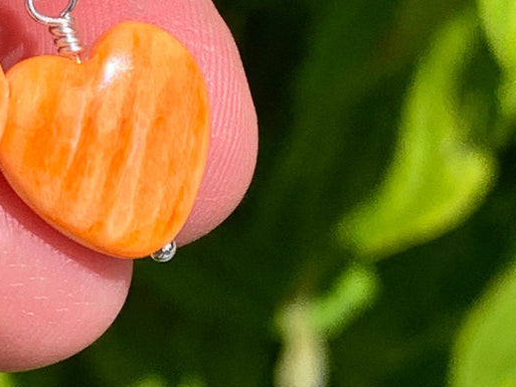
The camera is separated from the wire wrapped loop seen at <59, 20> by 13 centimeters.
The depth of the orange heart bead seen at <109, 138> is 13 centimeters.
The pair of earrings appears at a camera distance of 13 centimeters.
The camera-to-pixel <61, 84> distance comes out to 13 centimeters.
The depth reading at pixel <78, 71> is 13 centimeters.
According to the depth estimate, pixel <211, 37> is 14 centimeters from the camera.
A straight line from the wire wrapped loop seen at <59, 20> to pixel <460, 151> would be 4 centimeters long.
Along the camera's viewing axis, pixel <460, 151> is 16 centimeters out.
